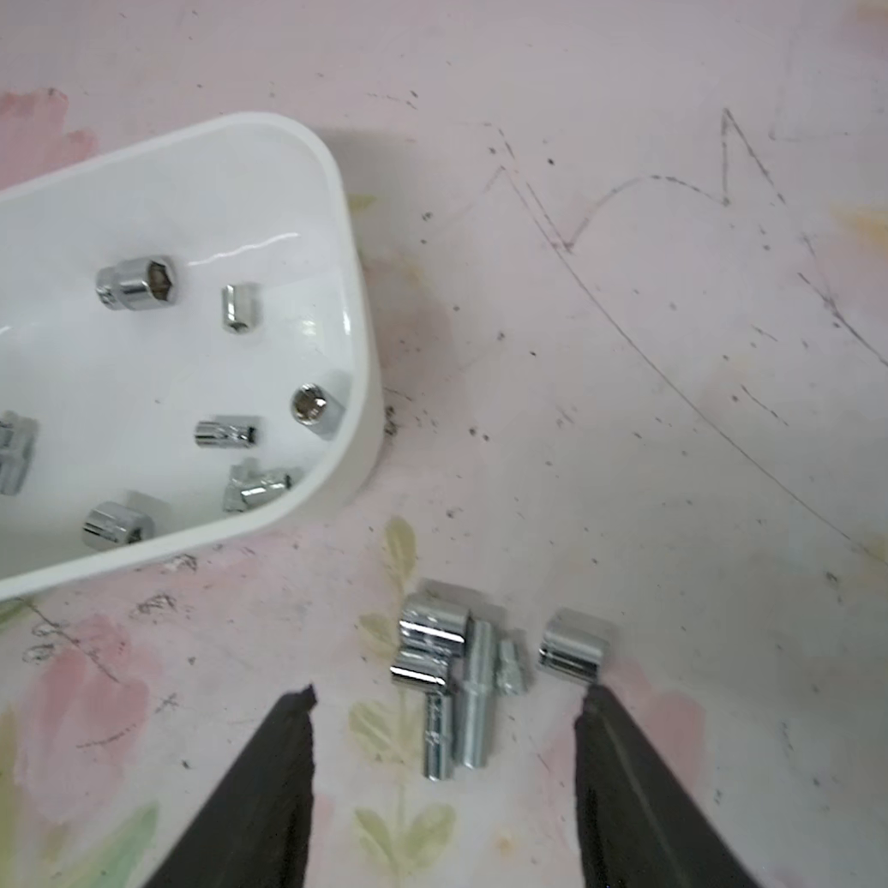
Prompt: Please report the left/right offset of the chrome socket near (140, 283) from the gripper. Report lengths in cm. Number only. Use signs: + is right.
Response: -14.7

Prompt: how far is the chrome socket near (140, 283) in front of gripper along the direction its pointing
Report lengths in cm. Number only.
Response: 20.9

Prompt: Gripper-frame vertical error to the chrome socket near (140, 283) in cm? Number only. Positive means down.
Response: -0.8

